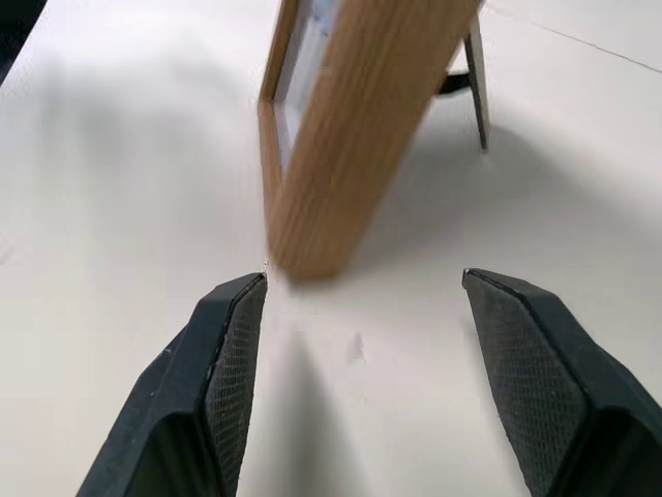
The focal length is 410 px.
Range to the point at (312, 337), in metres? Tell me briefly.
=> The camera depth at the point at (312, 337) is 0.124 m.
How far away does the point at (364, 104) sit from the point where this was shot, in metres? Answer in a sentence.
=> The point at (364, 104) lies at roughly 0.103 m from the camera.
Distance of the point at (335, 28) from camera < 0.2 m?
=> Yes.
